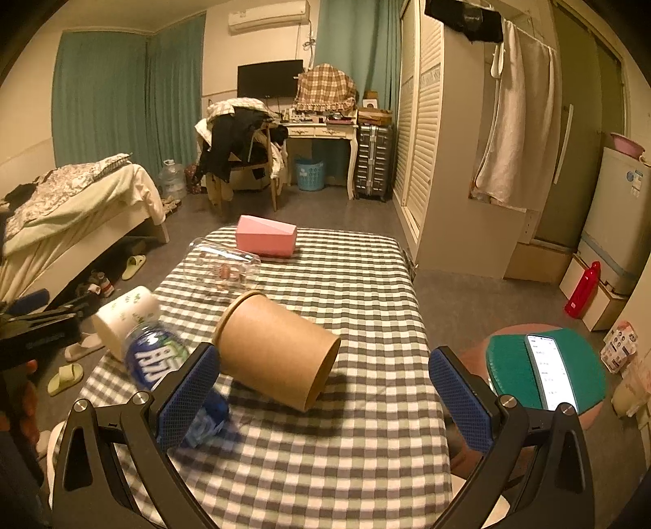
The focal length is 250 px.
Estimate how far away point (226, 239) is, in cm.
47.3
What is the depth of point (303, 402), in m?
0.169
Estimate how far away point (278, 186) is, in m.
2.042
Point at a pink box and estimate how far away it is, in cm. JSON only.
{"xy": [258, 236], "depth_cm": 39.1}
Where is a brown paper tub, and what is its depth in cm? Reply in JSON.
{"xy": [281, 355], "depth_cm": 17.4}
